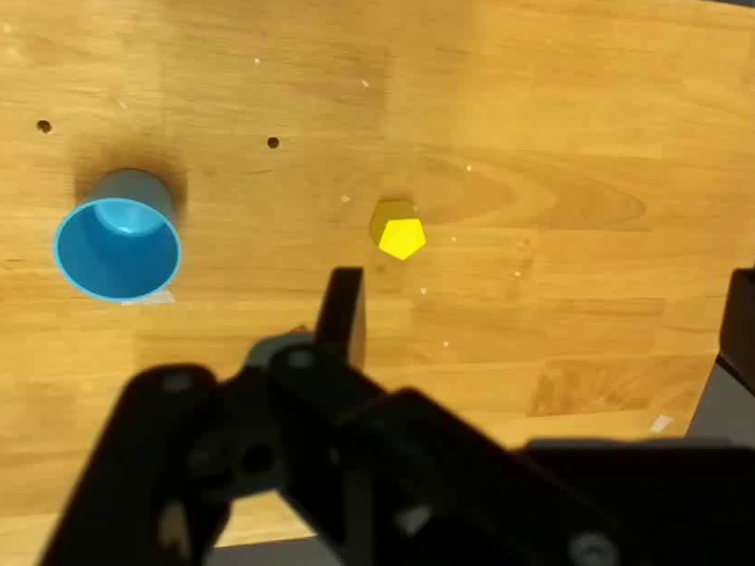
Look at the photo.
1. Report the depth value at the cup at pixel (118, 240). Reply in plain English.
The cup at pixel (118, 240) has a depth from the camera of 53.3 centimetres.
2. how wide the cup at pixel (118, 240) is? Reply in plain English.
The width across the cup at pixel (118, 240) works out to 9.5 centimetres.
